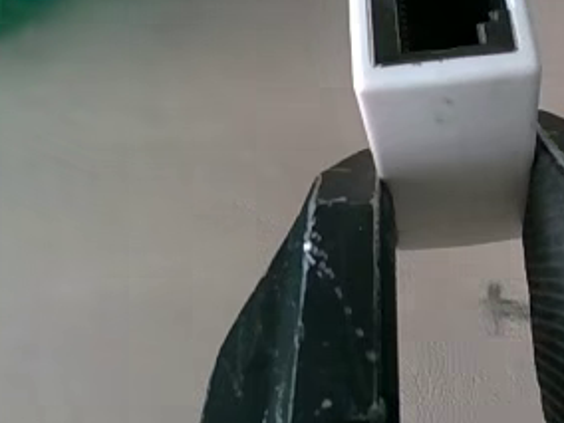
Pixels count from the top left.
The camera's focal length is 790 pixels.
Input: Depth estimate for the white coupler at (443, 68), please. Tell me briefly.
Output: 7.5cm or so.
Input: Need depth of the spot at (406, 86) from the camera. Answer in a sentence.
Output: That's 7.6cm.
Input: What's the extra depth of the spot at (96, 386) beyond the spot at (378, 116)? Tell me briefly.
Output: 3.9cm more distance.
Input: Is the spot at (90, 360) less than 5cm away from where the picture was taken? (yes/no)
Output: No.
Input: What's the range from the camera to the spot at (243, 314)? Tell me briefly.
Output: Maybe 7.0cm.
Input: How far is the white coupler at (443, 68) away from the spot at (251, 80)? Tell me briefly.
Output: Somewhere around 6.9cm.
Input: Is the spot at (251, 80) in excess of 30cm from the lens? (yes/no)
Output: No.
Input: The spot at (153, 66) is how far from the camera? Answer in a sentence.
Output: Its depth is about 14.5cm.
